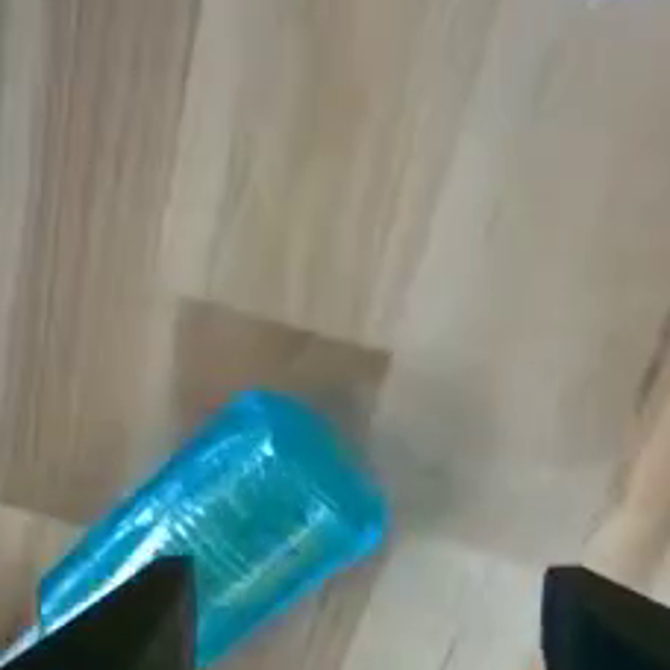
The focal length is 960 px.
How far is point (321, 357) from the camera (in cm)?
15.8
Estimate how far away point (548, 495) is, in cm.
16.4
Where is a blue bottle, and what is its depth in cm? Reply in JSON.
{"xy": [260, 503], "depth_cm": 15.0}
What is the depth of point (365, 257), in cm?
14.9
